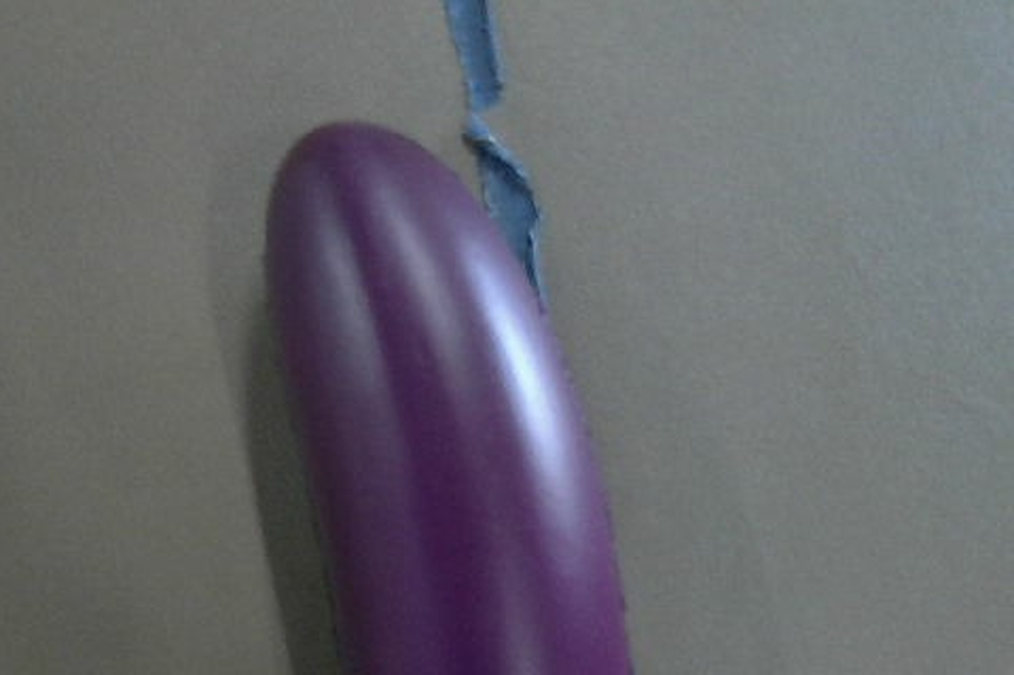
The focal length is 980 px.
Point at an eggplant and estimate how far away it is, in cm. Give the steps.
Position in the image: (437, 413)
Edges: (330, 565), (608, 524)
Size in the image = sqrt((608 - 330)^2 + (565 - 524)^2) = 281 px
Actual size ≈ 4.1 cm
Depth = focal length * actual size / size in the image = 980 * 4.1 / 281 = 14.3 cm
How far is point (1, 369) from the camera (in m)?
0.166
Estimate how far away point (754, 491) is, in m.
0.176
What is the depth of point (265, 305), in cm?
17.0
